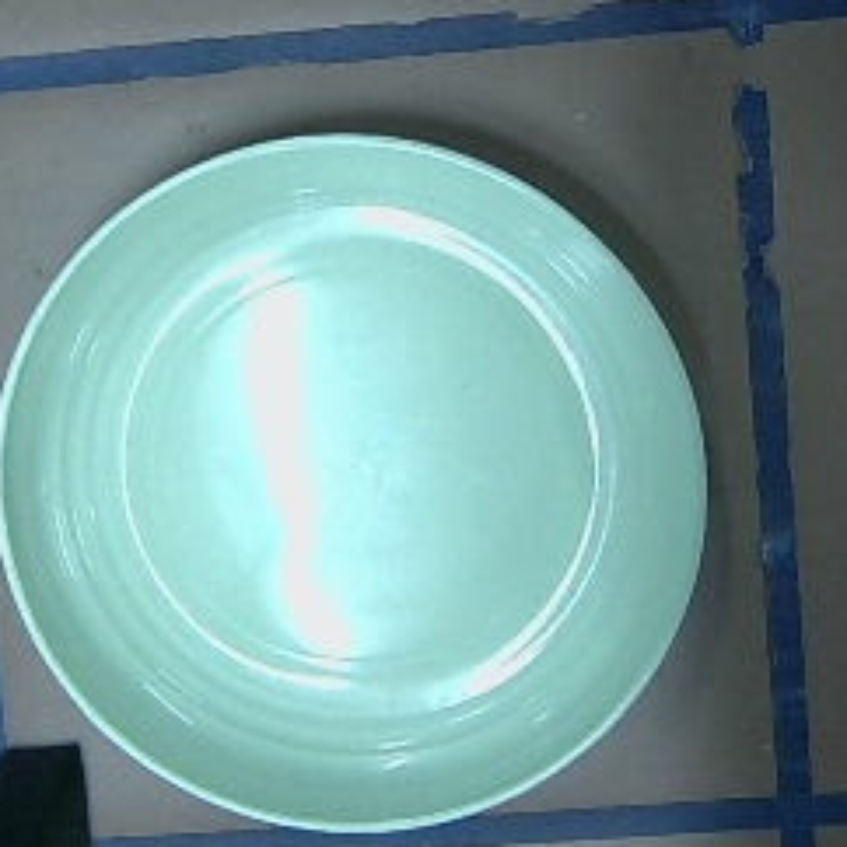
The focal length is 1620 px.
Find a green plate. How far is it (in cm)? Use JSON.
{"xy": [351, 474], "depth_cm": 48.4}
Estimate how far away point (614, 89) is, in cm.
46.9
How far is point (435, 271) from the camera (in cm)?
47.5
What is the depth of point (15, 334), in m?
0.487
